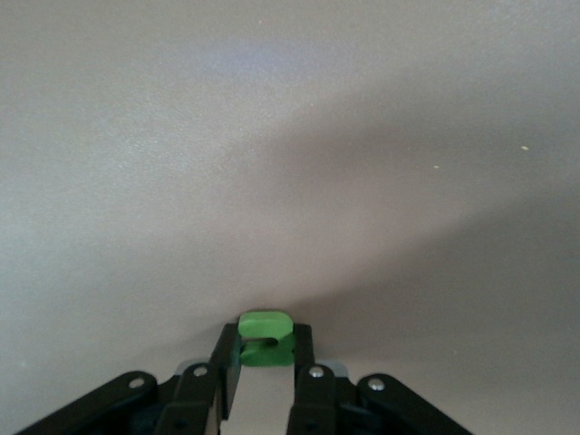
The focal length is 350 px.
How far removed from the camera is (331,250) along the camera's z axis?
0.151 metres

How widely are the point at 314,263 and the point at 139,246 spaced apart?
0.080 m

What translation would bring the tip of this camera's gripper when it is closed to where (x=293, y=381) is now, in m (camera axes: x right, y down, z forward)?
(0.011, 0.018, 0.003)

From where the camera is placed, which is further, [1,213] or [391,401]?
[1,213]

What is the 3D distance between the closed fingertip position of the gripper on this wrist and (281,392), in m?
0.026

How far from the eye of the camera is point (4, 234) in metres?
0.164

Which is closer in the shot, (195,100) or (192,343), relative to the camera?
(195,100)

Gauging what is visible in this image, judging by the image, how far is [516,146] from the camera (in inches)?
5.32

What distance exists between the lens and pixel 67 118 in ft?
0.489

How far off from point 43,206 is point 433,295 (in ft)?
0.589

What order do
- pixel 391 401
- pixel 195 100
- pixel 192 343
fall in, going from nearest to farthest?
pixel 391 401, pixel 195 100, pixel 192 343

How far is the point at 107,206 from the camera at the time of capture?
0.156 m

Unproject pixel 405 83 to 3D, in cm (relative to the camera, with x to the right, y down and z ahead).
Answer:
(4.3, -5.2, 13.4)

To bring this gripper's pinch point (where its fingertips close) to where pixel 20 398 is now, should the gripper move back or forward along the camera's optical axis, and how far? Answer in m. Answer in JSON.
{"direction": "forward", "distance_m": 0.020}

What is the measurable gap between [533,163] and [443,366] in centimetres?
9.5

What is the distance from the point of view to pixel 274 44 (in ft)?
0.444

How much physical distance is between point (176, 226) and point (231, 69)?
0.070 meters

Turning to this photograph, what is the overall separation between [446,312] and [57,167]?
0.183 meters

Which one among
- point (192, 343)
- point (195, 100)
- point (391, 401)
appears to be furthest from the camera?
point (192, 343)

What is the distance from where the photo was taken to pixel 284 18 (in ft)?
0.436

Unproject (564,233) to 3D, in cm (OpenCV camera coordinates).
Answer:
(11.0, 0.6, 14.0)

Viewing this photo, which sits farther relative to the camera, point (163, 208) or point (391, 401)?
point (163, 208)

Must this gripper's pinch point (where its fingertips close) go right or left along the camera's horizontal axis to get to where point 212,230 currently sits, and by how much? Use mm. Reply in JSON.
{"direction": "left", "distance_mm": 24}

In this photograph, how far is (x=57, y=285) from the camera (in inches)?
6.59

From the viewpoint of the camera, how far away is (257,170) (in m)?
0.147

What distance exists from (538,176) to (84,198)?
19.1 cm

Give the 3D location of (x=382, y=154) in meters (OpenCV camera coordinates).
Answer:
(0.036, -0.026, 0.140)
